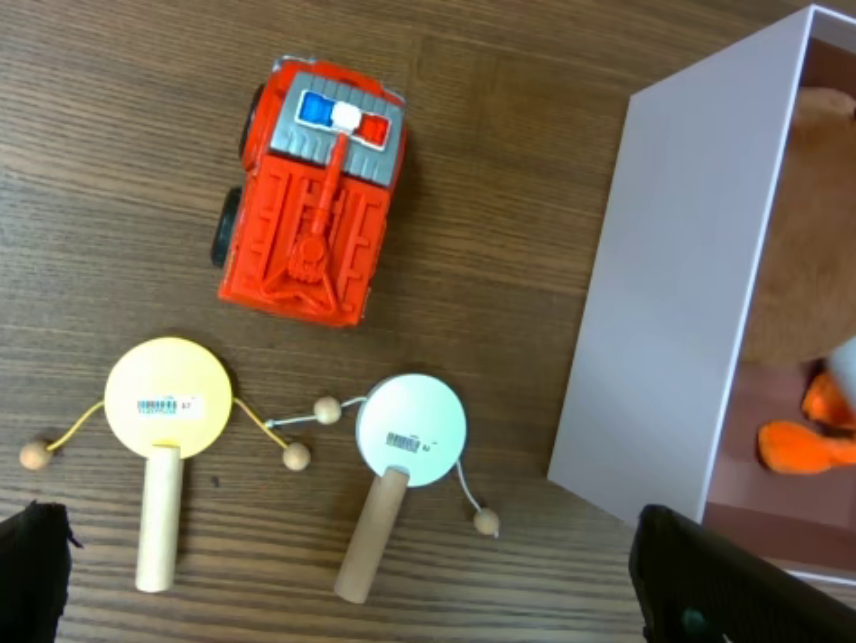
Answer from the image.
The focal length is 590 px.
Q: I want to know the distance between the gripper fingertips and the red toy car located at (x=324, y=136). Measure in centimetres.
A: 13.1
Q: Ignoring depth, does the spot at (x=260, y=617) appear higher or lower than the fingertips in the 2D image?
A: lower
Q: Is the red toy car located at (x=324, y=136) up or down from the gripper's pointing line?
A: up
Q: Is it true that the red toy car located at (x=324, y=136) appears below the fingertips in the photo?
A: no
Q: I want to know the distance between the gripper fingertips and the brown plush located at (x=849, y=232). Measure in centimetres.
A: 22.5
